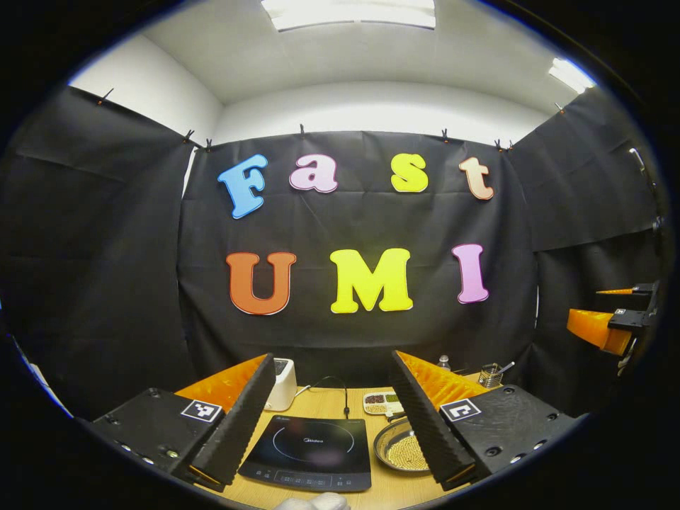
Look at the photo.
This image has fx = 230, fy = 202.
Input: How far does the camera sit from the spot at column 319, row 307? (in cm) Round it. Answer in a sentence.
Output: The spot at column 319, row 307 sits 89 cm from the camera.
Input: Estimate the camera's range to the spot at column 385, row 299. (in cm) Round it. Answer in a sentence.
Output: The spot at column 385, row 299 appears at a camera distance of 90 cm.
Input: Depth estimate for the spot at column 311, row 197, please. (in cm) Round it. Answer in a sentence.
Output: From where the picture was taken, the spot at column 311, row 197 is about 96 cm away.
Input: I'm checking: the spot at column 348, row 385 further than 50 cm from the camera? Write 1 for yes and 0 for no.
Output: 1
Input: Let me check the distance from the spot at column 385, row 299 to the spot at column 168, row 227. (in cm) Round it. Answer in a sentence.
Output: The distance from the spot at column 385, row 299 to the spot at column 168, row 227 is 107 cm.
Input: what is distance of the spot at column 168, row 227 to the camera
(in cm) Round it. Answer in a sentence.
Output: The camera sees the spot at column 168, row 227 at a depth of 85 cm.
